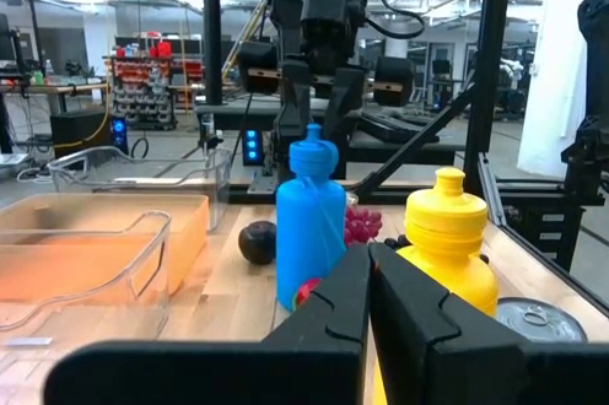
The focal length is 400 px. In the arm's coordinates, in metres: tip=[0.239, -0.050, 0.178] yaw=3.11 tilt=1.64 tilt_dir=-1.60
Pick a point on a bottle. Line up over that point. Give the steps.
Bottle: pixel (311, 196)
Going straight down, the gripper lands: below the picture
Offset right in the picture: about -0.030 m
Offset up in the picture: about 0.265 m
Picture right, in the arm's axes = (cos(yaw), sin(yaw)) = (cos(3.11), sin(3.11)) = (-1.000, 0.032)
Picture up, in the arm's axes = (-sin(yaw), cos(yaw)) = (-0.032, -1.000)
Move = offset right * picture right + offset up * picture up = -0.030 * (-1.000, 0.032) + 0.265 * (-0.032, -1.000) = (0.022, -0.266) m
Goal = tip + move = (0.239, -0.050) + (0.022, -0.266) = (0.261, -0.316) m
Distance to move = sqrt(0.022^2 + (-0.266)^2) = 0.267 m
Lined up before moving (within 0.02 m)? 0.267 >= 0.02, so no
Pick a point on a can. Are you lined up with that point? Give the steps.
Can: pixel (534, 318)
Going straight down, the gripper lands: below the picture
Offset right in the picture: about 0.188 m
Offset up in the picture: about 0.230 m
Picture right, in the arm's axes = (cos(yaw), sin(yaw)) = (cos(3.11), sin(3.11)) = (-1.000, 0.032)
Picture up, in the arm's axes = (-sin(yaw), cos(yaw)) = (-0.032, -1.000)
Move = offset right * picture right + offset up * picture up = 0.188 * (-1.000, 0.032) + 0.230 * (-0.032, -1.000) = (-0.195, -0.224) m
Goal = tip + move = (0.239, -0.050) + (-0.195, -0.224) = (0.044, -0.274) m
Distance to move = sqrt((-0.195)^2 + (-0.224)^2) = 0.297 m
Lined up (within 0.02 m)? 0.297 >= 0.02, so no
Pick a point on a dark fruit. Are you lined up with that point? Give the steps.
Dark fruit: pixel (257, 235)
Going straight down, the gripper lands: below the picture
Offset right in the picture: about -0.106 m
Offset up in the picture: about 0.385 m
Picture right, in the arm's axes = (cos(yaw), sin(yaw)) = (cos(3.11), sin(3.11)) = (-1.000, 0.032)
Picture up, in the arm's axes = (-sin(yaw), cos(yaw)) = (-0.032, -1.000)
Move = offset right * picture right + offset up * picture up = -0.106 * (-1.000, 0.032) + 0.385 * (-0.032, -1.000) = (0.094, -0.388) m
Goal = tip + move = (0.239, -0.050) + (0.094, -0.388) = (0.333, -0.438) m
Distance to move = sqrt(0.094^2 + (-0.388)^2) = 0.399 m
Lined up (within 0.02 m)? 0.399 >= 0.02, so no
